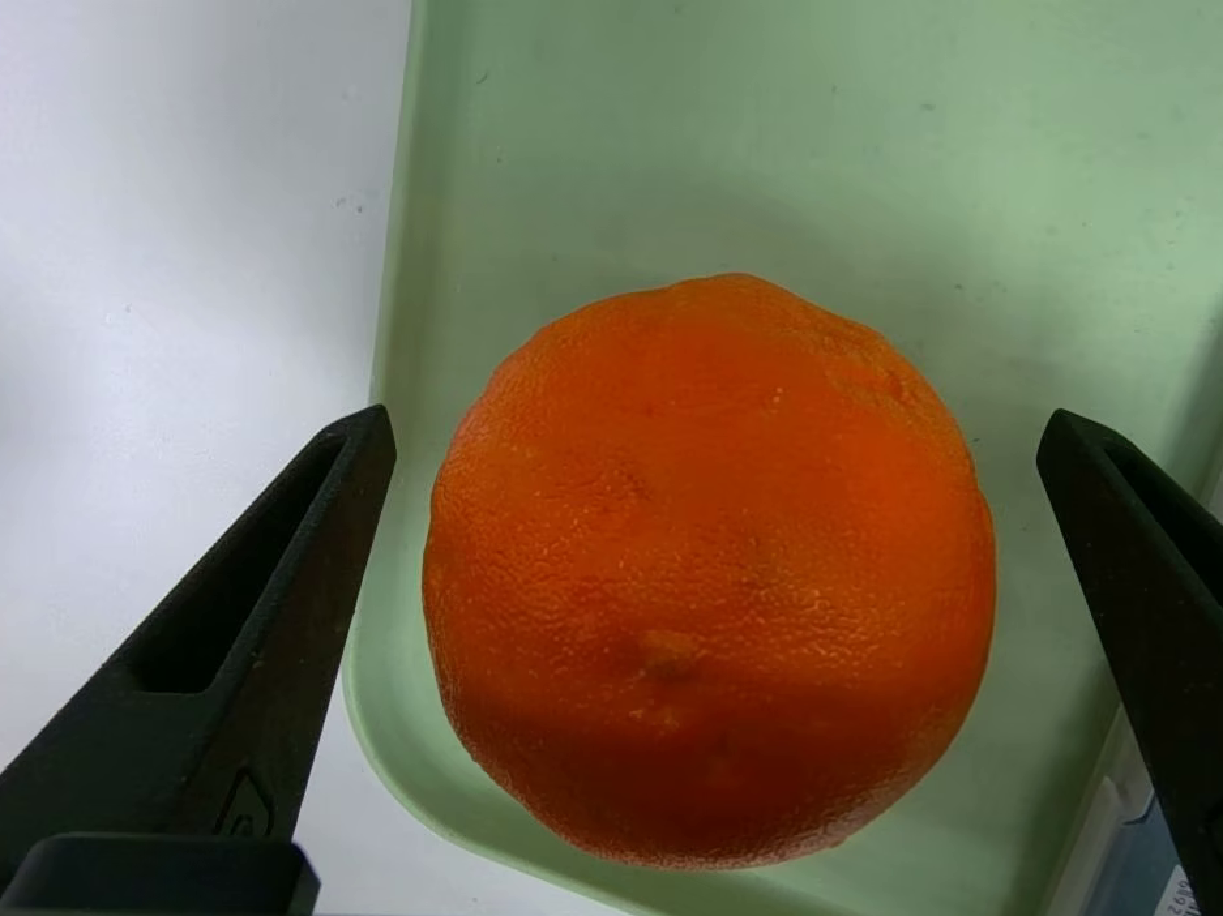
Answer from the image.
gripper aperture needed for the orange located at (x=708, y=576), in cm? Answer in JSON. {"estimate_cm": 6}
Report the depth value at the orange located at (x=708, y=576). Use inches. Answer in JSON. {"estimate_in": 3}
